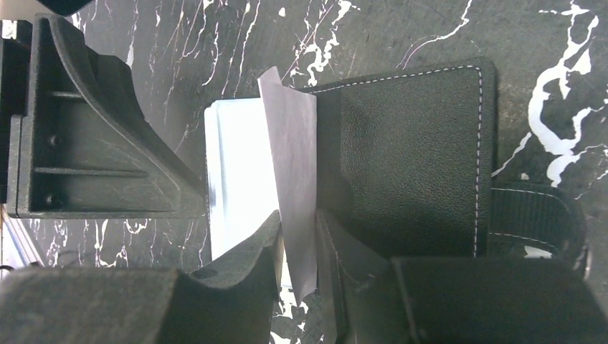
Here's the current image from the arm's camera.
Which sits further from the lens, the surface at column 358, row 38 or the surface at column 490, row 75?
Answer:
the surface at column 358, row 38
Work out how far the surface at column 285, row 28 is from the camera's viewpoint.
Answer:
roughly 6.3 in
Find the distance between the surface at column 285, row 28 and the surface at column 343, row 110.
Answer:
roughly 2.2 in
